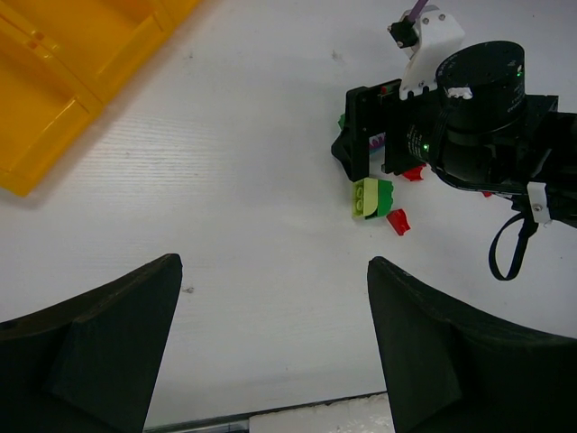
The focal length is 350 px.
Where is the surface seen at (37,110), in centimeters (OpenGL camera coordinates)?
(-25.9, 11.7, -36.4)

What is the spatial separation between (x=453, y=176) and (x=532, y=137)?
0.072 m

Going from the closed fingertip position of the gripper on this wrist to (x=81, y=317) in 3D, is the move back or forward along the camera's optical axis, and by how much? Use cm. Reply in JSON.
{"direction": "back", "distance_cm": 6.7}

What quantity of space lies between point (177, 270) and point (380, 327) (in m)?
0.084

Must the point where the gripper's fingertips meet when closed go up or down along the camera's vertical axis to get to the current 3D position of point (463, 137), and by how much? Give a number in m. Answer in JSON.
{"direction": "up", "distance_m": 0.083}

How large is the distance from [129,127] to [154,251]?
140 millimetres

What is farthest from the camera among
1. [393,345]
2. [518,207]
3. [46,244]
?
[46,244]

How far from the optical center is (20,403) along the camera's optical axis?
6.4 centimetres

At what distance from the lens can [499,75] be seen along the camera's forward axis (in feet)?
0.747

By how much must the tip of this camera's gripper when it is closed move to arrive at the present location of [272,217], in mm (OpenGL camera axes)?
(-9, 22, -273)

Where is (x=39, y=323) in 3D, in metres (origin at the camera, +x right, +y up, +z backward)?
(-0.054, -0.022, -0.076)

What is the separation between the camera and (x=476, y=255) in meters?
0.495

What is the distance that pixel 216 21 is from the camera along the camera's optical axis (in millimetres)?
432

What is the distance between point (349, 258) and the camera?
44.3cm

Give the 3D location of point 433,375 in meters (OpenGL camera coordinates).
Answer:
(0.035, -0.036, -0.082)

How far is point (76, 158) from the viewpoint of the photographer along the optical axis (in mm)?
372

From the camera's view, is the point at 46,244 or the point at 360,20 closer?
the point at 46,244

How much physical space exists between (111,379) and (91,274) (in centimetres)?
31.3

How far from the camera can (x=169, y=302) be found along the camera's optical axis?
0.444ft

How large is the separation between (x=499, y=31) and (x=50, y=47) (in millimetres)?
624

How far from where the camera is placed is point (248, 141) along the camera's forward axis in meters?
0.425

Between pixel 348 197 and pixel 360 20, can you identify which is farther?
pixel 360 20

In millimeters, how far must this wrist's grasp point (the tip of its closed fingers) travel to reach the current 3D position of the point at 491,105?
200

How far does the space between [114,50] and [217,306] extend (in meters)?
0.286

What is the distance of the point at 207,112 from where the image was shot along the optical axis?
416 millimetres

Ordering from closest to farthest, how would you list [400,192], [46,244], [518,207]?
[518,207]
[46,244]
[400,192]

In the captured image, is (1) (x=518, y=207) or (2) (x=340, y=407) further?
(2) (x=340, y=407)
